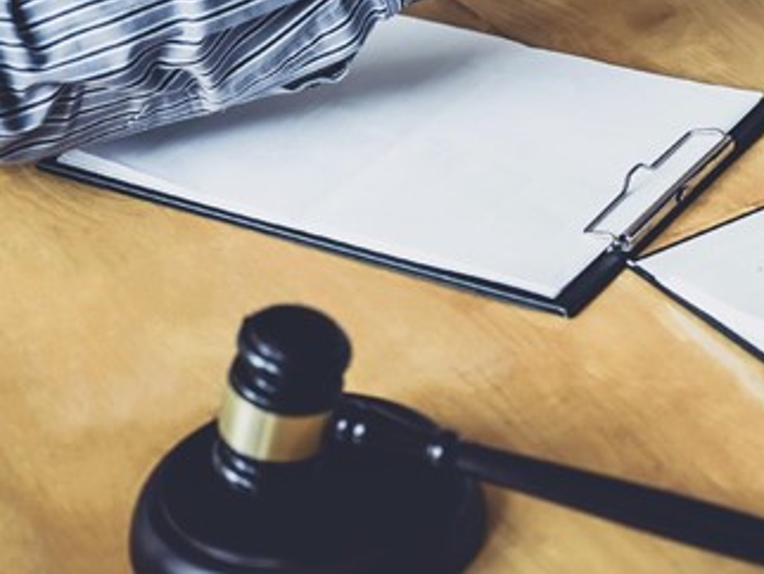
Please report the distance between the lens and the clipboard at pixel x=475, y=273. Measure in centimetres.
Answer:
about 132.7 centimetres
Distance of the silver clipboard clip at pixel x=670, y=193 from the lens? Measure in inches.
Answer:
about 54.6 inches
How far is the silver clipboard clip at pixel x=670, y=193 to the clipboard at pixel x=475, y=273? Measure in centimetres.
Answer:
about 11.7 centimetres
